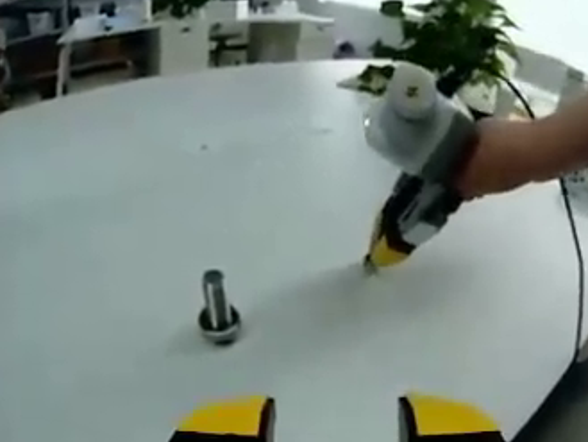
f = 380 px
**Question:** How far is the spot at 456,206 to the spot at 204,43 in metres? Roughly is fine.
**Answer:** around 3.0 meters

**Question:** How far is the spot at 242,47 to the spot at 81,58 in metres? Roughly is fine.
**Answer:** around 2.2 meters

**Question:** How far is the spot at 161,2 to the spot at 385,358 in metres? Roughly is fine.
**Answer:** around 3.6 meters

